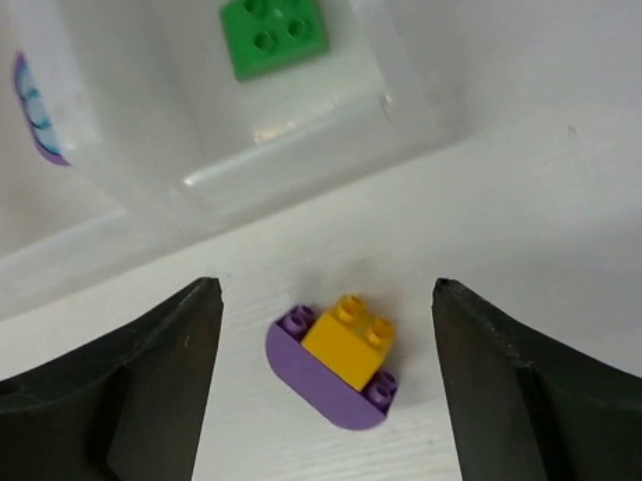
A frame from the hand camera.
How far are you from the green bin at pixel x=357, y=134? Measure from the fingertips. I need it in inches. Just the number.

3.5

